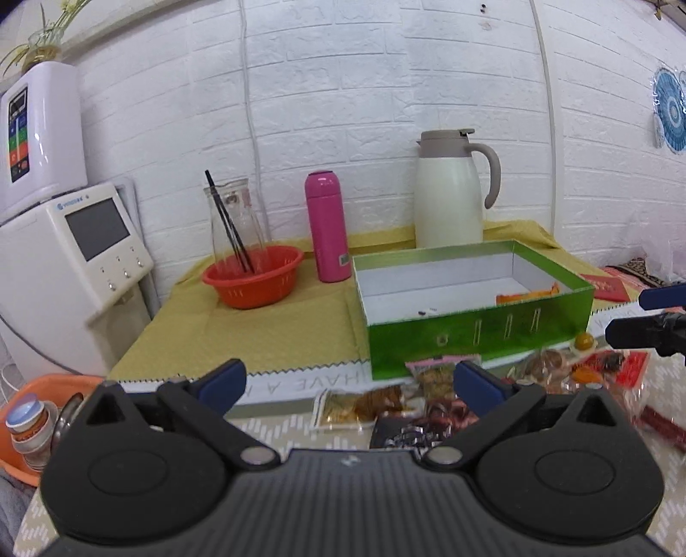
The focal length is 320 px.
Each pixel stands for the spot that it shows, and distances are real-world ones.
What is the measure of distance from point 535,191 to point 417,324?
0.57 metres

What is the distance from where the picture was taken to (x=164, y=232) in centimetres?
60.9

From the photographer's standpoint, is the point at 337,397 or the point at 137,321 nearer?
the point at 337,397

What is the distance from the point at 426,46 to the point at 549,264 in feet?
1.61

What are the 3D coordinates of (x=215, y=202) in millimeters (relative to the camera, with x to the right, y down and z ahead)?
(-219, -129, 462)

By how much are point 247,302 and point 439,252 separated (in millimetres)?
318

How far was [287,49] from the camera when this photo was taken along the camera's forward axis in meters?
0.49

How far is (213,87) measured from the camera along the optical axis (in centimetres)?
50.8

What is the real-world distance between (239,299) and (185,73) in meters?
0.49

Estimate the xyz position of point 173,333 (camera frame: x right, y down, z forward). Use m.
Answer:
(-0.289, 0.079, 0.452)

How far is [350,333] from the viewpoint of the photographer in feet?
1.36

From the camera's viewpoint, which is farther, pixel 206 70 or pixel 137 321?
pixel 137 321

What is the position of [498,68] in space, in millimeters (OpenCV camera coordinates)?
(319, -475, 533)

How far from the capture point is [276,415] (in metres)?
0.29

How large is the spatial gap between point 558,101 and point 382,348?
28.54 inches

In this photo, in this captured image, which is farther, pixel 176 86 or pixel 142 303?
pixel 142 303

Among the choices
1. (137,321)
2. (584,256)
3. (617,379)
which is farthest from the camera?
(584,256)

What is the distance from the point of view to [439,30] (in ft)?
1.62

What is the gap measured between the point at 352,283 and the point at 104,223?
1.659ft

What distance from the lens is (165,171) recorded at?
0.56 meters

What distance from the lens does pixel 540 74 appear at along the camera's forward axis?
1.760ft

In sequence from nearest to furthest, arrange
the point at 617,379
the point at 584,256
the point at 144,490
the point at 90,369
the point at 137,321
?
the point at 144,490 < the point at 617,379 < the point at 90,369 < the point at 137,321 < the point at 584,256

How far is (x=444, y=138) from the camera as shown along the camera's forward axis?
495 mm
